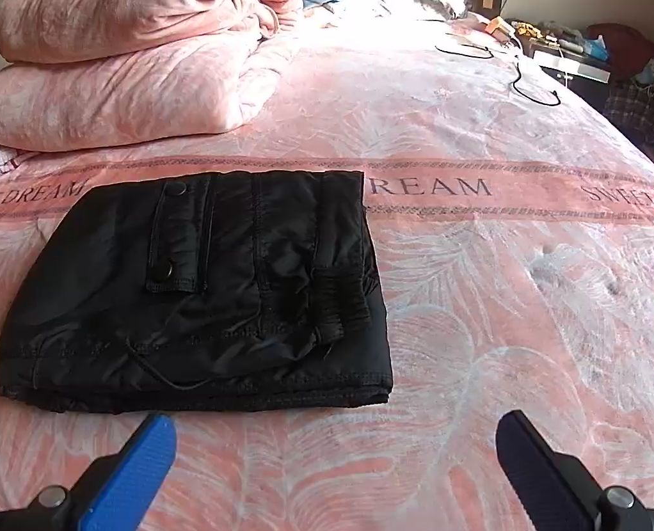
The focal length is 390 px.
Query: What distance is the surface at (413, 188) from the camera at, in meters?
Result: 0.482 meters
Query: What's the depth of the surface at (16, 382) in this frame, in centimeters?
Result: 21.7 centimeters
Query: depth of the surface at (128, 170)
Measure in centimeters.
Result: 53.8 centimeters
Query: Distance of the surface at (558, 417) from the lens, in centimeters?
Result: 26.3 centimeters
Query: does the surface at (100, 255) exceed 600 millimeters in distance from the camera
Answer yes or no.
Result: no
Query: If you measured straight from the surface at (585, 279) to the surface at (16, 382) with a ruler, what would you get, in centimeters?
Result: 55.1 centimeters
